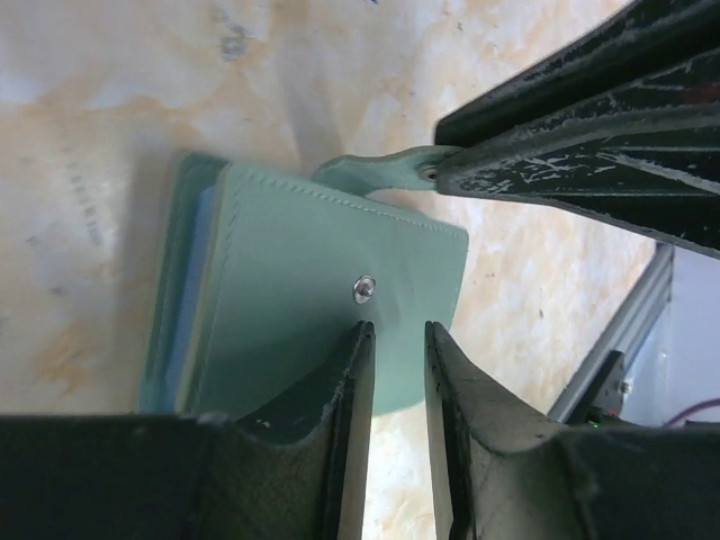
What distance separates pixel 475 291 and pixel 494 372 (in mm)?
58

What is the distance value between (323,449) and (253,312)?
5.0 cm

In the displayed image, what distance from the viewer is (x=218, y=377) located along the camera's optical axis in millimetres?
117

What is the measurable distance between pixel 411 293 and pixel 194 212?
7.2cm

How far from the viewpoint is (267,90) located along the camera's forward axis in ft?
0.459

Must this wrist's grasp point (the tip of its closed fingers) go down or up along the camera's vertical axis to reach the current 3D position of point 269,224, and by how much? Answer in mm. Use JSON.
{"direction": "up", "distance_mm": 30}

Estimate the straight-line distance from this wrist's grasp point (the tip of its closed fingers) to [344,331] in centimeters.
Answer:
1.6

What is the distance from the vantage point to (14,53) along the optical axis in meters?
0.099

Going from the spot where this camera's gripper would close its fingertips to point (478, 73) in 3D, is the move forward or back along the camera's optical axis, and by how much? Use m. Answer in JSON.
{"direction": "forward", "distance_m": 0.065}

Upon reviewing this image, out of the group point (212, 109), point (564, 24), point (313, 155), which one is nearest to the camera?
point (212, 109)

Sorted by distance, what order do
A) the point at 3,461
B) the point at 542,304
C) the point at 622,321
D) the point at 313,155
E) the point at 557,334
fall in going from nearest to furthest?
the point at 3,461, the point at 313,155, the point at 542,304, the point at 557,334, the point at 622,321

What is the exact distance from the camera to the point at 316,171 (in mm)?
153

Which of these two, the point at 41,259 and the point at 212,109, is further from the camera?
the point at 212,109

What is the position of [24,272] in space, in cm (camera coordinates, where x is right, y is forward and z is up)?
(-7.0, 10.6, -0.1)

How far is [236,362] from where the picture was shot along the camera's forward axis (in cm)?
12.0

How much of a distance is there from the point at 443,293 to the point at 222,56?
10.3 cm

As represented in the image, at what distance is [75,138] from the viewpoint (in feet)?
0.357

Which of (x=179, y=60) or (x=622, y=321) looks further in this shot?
(x=622, y=321)

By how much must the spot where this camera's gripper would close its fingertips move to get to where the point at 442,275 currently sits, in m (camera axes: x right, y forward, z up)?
(0.018, 0.024, 0.018)

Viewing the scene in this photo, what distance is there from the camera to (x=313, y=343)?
137 mm

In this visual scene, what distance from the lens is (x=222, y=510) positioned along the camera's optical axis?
0.144 ft

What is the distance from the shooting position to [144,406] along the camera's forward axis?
0.418ft

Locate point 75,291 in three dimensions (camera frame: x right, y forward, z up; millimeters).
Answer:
(-63, 113, -5)

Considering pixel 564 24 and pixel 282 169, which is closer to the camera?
pixel 282 169

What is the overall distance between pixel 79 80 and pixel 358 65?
0.281 ft

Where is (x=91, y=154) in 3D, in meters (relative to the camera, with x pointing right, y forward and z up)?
(-0.059, 0.111, 0.025)

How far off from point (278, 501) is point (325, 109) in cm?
12.8
